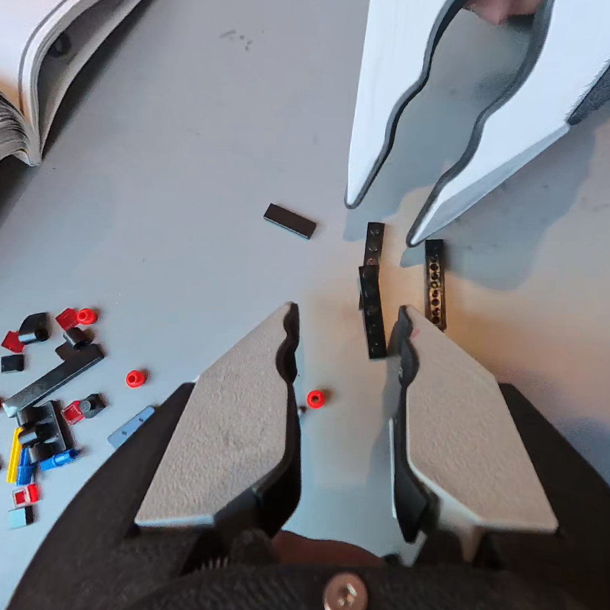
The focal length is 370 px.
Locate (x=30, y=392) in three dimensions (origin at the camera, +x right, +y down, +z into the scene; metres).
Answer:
(-0.120, 0.041, 0.178)

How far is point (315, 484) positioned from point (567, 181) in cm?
17.6

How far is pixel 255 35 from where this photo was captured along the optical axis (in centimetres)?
20.8

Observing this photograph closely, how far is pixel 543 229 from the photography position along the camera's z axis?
157 mm

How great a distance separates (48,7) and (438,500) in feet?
0.834

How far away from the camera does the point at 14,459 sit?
17.0cm

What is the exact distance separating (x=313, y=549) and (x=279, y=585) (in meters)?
0.111

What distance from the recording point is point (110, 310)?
0.607 feet

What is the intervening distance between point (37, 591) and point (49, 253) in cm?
17.7

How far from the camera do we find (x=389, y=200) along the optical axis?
17.4 cm

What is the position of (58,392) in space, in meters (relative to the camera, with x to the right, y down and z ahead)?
(-0.110, 0.041, 0.180)

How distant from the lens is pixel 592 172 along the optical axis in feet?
0.522

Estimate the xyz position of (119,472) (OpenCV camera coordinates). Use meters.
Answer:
(-0.035, 0.033, 0.073)

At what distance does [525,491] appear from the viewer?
6.0cm

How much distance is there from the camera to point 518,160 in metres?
0.122

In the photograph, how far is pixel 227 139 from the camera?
0.645 ft

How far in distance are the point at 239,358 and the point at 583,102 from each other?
12.8 centimetres
